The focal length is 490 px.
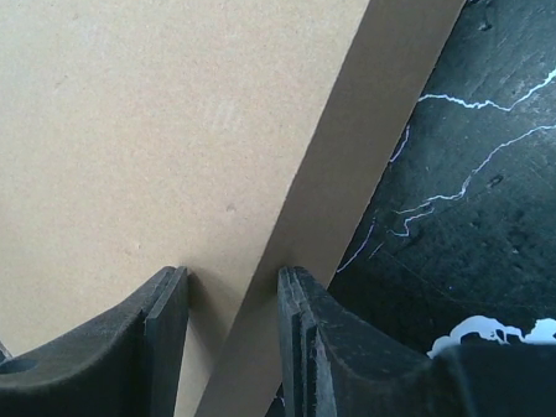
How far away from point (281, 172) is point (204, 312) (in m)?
0.049

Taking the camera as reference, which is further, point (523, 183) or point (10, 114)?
point (10, 114)

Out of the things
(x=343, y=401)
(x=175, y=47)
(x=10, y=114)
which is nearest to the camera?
(x=343, y=401)

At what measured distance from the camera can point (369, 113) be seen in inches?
5.65

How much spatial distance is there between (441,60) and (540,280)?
77 mm

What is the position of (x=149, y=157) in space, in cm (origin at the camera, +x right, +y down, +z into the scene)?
(-4.1, -1.6, 15.4)

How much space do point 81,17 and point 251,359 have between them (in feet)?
0.435

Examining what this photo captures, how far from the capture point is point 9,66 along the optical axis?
0.645ft

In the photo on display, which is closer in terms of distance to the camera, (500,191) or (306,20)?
(306,20)

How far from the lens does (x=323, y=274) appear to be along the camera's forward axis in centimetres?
17.8

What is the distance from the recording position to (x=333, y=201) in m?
0.154

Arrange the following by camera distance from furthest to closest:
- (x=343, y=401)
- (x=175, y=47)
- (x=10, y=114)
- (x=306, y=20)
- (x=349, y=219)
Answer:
(x=10, y=114)
(x=349, y=219)
(x=175, y=47)
(x=306, y=20)
(x=343, y=401)

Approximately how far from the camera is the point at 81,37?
17.0 cm

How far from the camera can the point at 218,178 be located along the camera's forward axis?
13.9cm

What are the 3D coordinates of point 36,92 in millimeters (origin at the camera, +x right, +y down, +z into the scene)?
(-94, -45, 186)

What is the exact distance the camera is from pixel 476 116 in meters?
0.159

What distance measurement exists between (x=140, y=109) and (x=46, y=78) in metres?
0.054

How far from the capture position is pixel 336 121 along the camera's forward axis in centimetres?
13.0

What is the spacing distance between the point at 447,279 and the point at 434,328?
0.059 feet

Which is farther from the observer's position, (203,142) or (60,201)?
(60,201)

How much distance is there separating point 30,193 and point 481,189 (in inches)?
6.61

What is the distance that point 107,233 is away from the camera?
0.166 metres

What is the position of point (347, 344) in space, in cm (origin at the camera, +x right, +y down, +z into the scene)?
(1.2, 2.3, 8.4)
